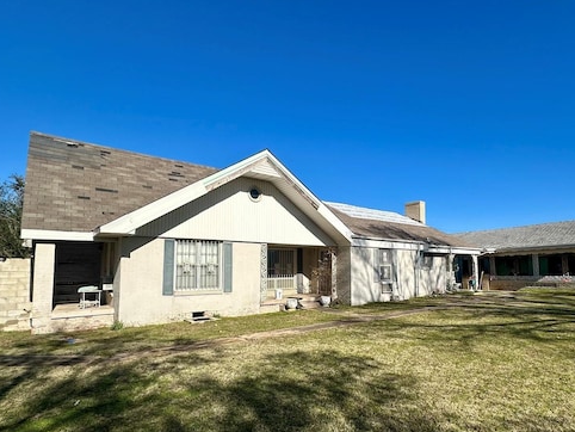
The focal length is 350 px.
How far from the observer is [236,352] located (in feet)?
23.8

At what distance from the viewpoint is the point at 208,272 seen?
12.6 m

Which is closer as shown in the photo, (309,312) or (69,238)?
(69,238)

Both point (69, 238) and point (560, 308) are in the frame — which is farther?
point (560, 308)

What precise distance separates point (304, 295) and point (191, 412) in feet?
38.7

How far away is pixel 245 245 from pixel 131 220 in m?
4.26

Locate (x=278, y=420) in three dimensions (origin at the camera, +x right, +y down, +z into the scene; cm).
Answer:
(-10, 244, 400)

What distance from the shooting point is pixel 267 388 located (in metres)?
5.06

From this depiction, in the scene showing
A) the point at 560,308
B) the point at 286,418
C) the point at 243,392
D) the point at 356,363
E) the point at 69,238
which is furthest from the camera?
the point at 560,308

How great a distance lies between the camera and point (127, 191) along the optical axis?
1263cm

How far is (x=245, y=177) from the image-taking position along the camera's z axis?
13771mm

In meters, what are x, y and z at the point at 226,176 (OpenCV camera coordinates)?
(-2.09, -1.35, 12.47)

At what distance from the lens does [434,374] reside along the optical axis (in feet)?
17.8

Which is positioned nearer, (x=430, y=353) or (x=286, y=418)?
(x=286, y=418)

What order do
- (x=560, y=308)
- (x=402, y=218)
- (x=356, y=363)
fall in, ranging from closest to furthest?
(x=356, y=363) → (x=560, y=308) → (x=402, y=218)

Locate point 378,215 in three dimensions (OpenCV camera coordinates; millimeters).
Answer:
(6097, 2, 22811)

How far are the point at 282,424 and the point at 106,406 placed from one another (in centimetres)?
245

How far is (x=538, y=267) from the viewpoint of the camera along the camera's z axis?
88.3 feet

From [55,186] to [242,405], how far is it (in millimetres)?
10199

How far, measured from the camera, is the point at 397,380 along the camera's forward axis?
17.2 feet

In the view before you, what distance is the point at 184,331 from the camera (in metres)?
10.0

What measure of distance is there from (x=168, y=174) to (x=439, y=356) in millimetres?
12140

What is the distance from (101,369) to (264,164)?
8.77 metres
